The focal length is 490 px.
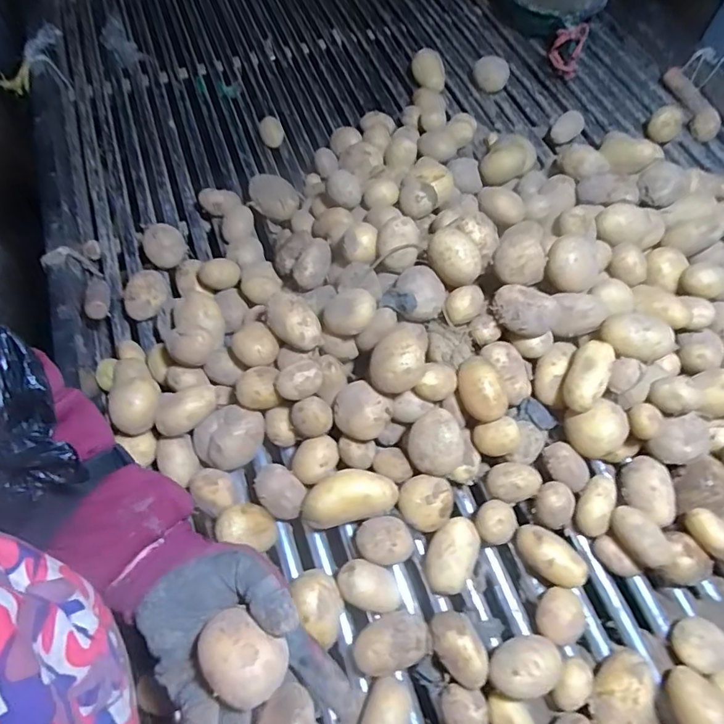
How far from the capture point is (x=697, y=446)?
1.523 ft

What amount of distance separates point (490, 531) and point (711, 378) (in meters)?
0.27

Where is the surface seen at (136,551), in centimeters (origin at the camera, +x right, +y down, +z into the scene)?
(-15.6, 13.1, 34.1)

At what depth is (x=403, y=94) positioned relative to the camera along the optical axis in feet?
2.80

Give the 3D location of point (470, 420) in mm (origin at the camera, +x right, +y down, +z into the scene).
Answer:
(112, 61, 509)

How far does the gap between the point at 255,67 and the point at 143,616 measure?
0.90 m

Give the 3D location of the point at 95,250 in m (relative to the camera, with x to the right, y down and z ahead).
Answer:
(-0.358, -0.150, 0.665)

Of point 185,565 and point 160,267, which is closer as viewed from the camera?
point 185,565

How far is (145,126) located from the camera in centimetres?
76.8

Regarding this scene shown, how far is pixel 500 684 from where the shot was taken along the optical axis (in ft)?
1.31

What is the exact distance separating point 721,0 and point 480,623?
2.54m

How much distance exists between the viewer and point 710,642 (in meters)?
0.42

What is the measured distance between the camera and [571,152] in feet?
1.97

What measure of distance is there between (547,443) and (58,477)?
0.43m

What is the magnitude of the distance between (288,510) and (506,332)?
0.945 ft

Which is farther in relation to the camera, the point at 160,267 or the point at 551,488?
the point at 160,267

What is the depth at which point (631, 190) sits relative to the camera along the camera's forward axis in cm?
59.0

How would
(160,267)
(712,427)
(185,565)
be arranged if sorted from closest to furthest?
(185,565), (712,427), (160,267)

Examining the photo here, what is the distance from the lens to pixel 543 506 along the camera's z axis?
0.47 meters

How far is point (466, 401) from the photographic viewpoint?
1.568ft

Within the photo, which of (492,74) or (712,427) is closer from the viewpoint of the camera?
(712,427)

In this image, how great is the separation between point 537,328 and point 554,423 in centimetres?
10.2

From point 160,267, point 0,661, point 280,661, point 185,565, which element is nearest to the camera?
point 0,661
